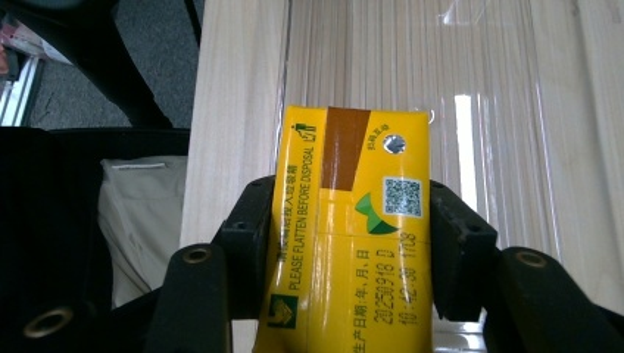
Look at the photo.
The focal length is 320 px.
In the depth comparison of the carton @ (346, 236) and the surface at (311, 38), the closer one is the carton @ (346, 236).
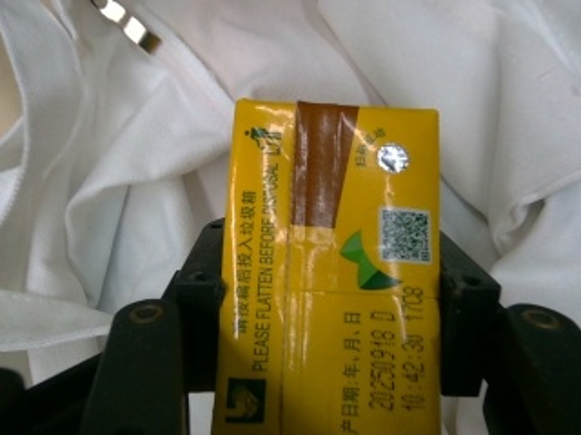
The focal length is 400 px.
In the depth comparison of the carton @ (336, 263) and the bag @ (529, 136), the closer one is the carton.
